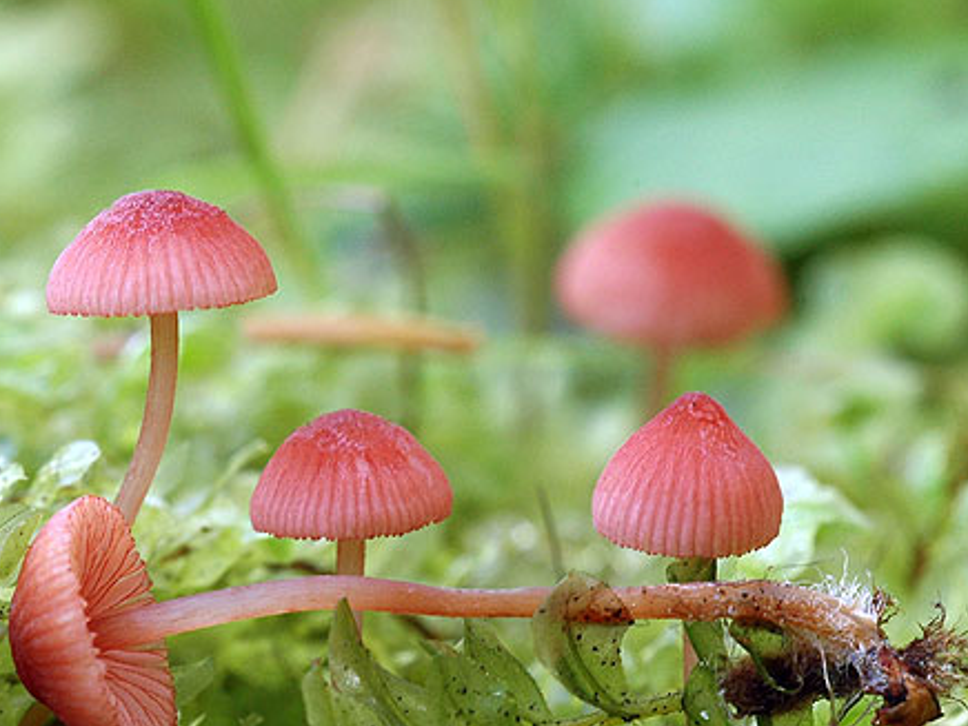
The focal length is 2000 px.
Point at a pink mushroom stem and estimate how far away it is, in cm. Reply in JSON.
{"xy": [493, 602], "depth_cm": 13.0}
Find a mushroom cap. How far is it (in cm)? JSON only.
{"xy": [74, 629], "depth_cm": 11.8}
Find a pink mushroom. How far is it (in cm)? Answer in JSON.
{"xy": [700, 522], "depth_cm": 12.1}
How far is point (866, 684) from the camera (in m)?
0.12
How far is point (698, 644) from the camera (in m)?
0.12
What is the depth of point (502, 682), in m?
0.13
